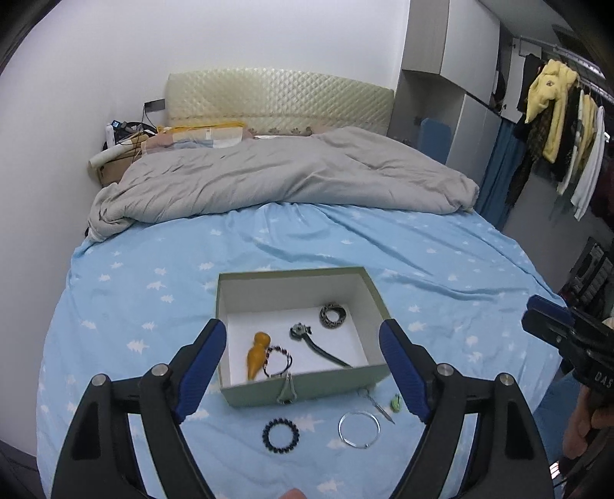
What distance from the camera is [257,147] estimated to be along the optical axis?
1.052m

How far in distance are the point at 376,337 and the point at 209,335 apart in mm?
318

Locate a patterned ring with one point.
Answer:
[332, 315]

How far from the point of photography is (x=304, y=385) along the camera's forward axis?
0.864 feet

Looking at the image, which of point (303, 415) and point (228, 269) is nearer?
point (303, 415)

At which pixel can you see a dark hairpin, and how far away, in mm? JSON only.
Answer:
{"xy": [318, 345], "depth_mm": 395}

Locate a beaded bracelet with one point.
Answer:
[278,361]

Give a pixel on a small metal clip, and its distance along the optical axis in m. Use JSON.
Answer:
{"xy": [286, 389], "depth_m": 0.262}

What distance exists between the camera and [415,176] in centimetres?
94.7

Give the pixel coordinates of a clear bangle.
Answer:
[358,428]

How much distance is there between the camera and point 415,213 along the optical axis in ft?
2.705

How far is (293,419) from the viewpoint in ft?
0.947

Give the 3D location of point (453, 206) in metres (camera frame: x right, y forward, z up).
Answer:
(0.672, 0.877, 0.231)

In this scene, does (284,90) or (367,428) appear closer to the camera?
(367,428)

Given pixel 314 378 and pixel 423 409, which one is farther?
pixel 314 378

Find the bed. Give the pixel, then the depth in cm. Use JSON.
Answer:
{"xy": [441, 250], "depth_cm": 66.9}

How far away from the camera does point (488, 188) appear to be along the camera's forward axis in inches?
71.54

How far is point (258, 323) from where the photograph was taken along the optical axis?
0.411m

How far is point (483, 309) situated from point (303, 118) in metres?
1.650

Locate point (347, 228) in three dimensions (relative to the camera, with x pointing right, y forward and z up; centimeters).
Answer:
(13.1, 68.2, 8.8)

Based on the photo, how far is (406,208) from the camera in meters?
0.830

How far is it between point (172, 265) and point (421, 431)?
606 mm

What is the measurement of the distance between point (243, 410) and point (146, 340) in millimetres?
217
